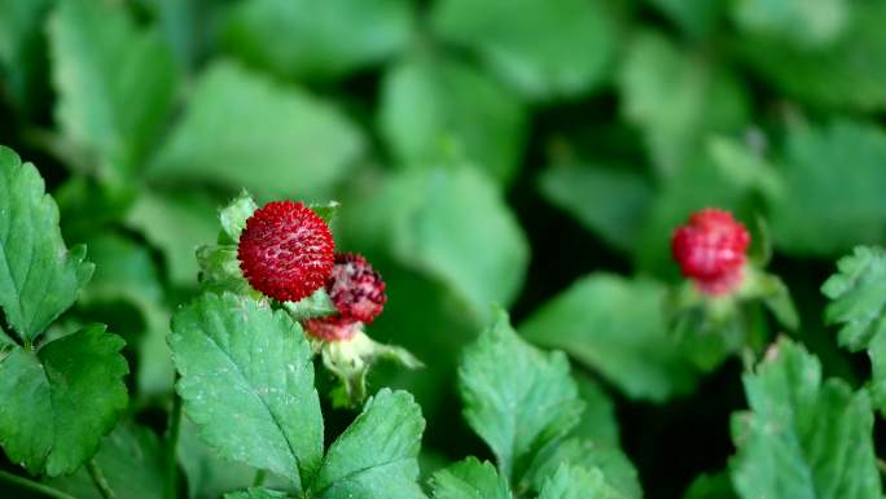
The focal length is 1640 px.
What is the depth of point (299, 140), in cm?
28.4
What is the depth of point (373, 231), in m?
0.27
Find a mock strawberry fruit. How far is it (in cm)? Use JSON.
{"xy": [286, 250], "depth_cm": 17.8}
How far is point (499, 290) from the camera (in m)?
0.25
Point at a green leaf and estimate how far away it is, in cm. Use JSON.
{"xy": [258, 138], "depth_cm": 28.0}
